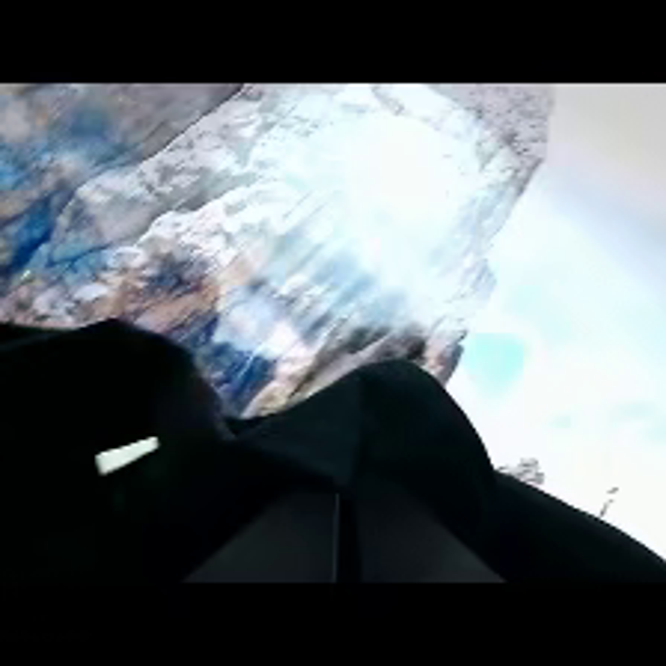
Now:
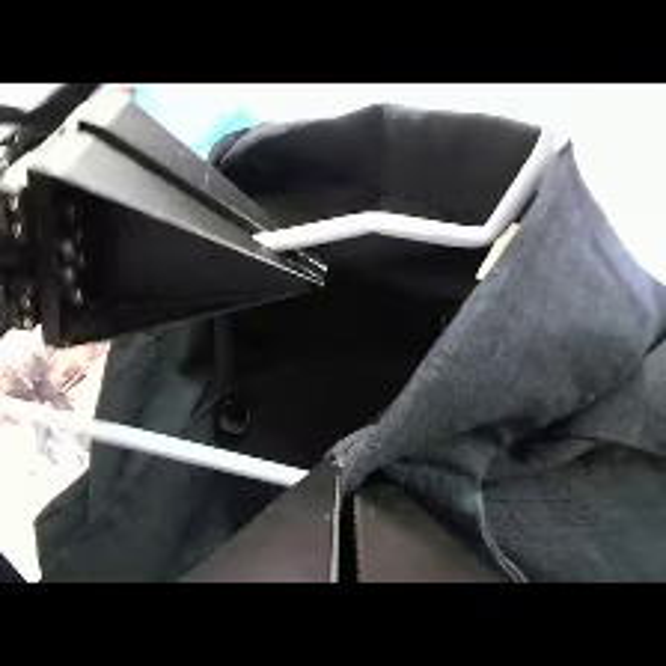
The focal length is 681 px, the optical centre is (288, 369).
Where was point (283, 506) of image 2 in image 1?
on the gripper
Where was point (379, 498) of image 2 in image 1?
on the gripper
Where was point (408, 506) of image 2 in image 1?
on the gripper
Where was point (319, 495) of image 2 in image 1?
on the gripper
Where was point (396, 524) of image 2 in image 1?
on the gripper
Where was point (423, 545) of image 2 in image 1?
on the gripper
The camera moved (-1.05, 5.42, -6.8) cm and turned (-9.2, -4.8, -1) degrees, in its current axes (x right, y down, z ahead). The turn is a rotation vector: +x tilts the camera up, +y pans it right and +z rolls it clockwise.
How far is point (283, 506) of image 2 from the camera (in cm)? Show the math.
Same point in image 1: it moves with the camera, so can't triangulate
Depth ≈ 12.9 cm
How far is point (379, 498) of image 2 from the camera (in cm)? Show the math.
Same point in image 1: it moves with the camera, so can't triangulate
Depth ≈ 13.5 cm
